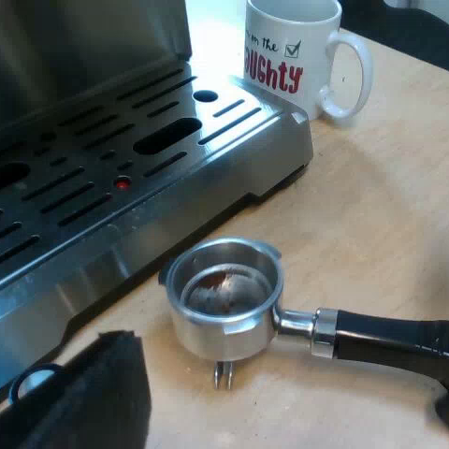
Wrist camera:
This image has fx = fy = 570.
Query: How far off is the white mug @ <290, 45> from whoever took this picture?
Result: 18.4 inches.
